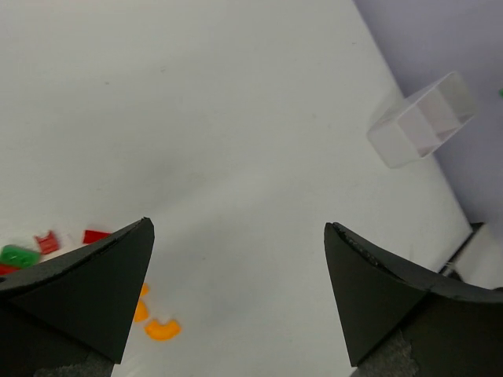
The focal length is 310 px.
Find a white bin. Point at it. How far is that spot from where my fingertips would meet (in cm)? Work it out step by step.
Where the fingertips would meet: at (238, 227), depth ≈ 14.9 cm
White bin: at (414, 127), depth ≈ 59.0 cm
Ahead = object depth - fingertip depth = 59.0 - 14.9 = 44.1 cm
Right of the fingertips ≈ 32.3 cm
Down from the fingertips ≈ -13.9 cm
Total distance = √(ahead² + right² + down²) = √(44.1² + 32.3² + (-13.9)²) = 56.4 cm
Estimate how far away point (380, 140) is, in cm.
60.7
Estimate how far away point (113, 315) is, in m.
0.107
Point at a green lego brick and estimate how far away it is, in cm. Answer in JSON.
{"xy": [14, 255], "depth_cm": 30.5}
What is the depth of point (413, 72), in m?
0.714
